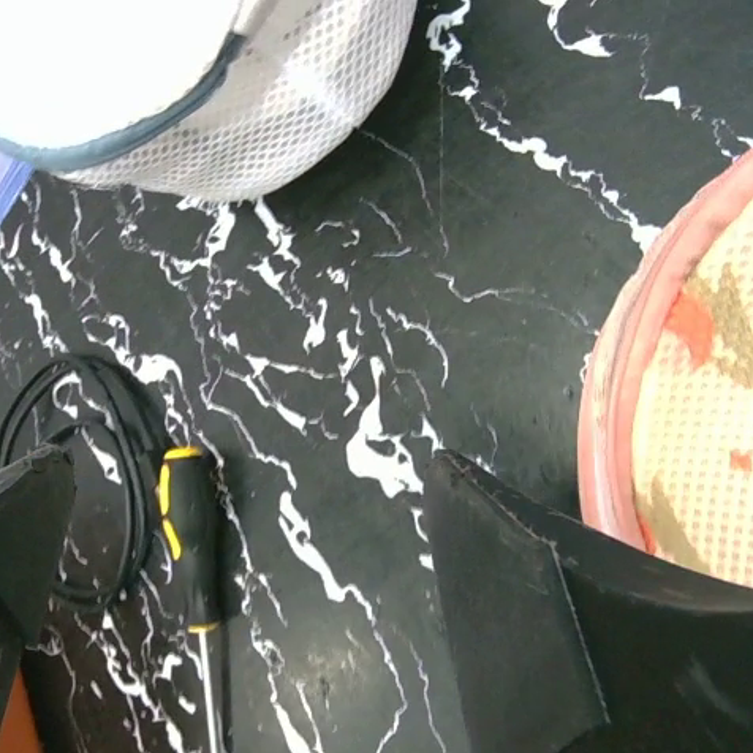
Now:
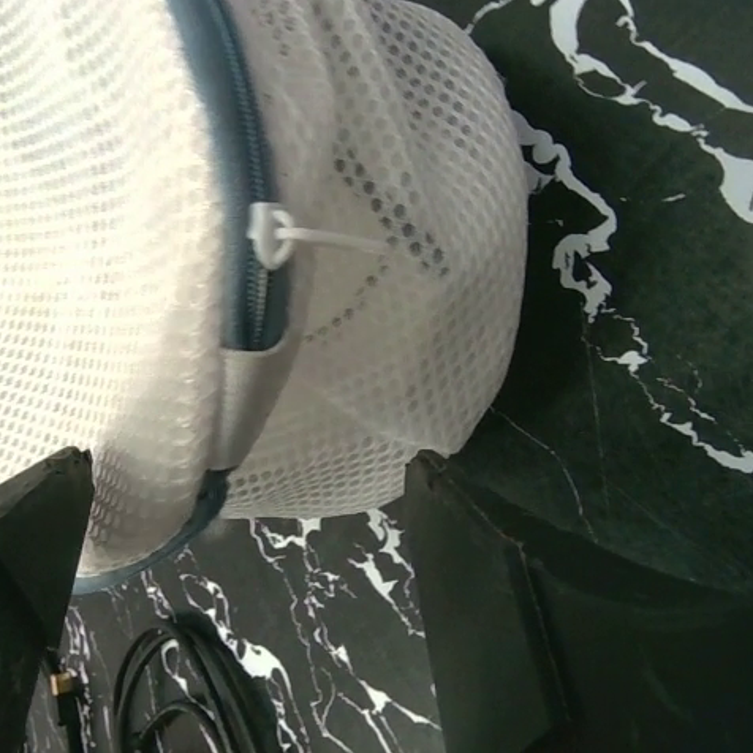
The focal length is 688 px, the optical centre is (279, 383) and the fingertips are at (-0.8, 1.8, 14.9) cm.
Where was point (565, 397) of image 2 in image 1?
[422, 121]
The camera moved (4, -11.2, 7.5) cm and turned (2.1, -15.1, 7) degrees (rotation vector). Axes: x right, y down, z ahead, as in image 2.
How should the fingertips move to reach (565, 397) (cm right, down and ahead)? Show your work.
In image 1: (422, 121)
Lens distortion: small
Corrected for the turn = (422, 121) rotated by (-2.1, 15.1, -7) degrees = (587, 100)
Shift in y = 100 − 397 = -297 px
Pixels from centre = 100 − 383 = -283 px
Depth = (focal length × move down − pixels from centre × move ahead) ÷ shift = (688 × (-11.2) − (-283) × 7.5) ÷ (-297) = (-7705.6 − (-2122.5)) ÷ (-297) = -5583.1 ÷ (-297) = 18.8 cm
Right of the camera = (x − centre x) × depth ÷ focal length = (565 − 279) × 18.8 ÷ 688 = 7.8 cm
Down from the camera = (y − centre y) × depth ÷ focal length = (397 − 383) × 18.8 ÷ 688 = 0.4 cm
Offset = (right, down, depth) − fingertips = (7.8, 0.4, 18.8) − (-0.8, 1.8, 14.9) = (8.6, -1.4, 3.9) cm
Between the fingers? no
